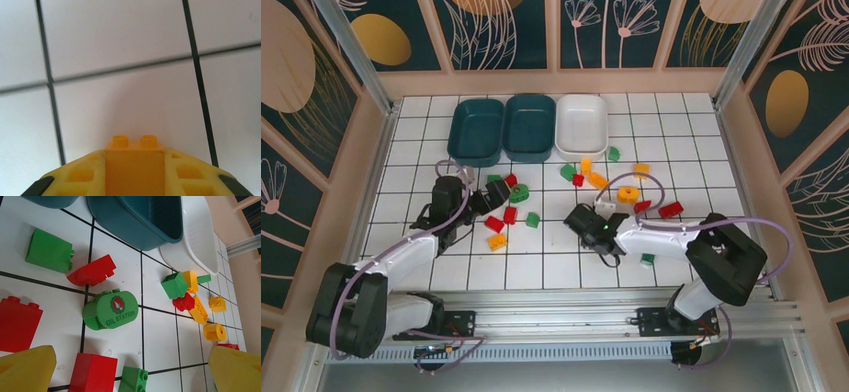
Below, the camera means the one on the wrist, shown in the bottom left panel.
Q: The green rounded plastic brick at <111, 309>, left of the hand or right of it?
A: left
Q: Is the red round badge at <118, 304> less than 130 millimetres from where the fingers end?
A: Yep.
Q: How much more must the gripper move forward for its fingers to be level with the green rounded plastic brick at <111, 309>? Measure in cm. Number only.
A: 8.2
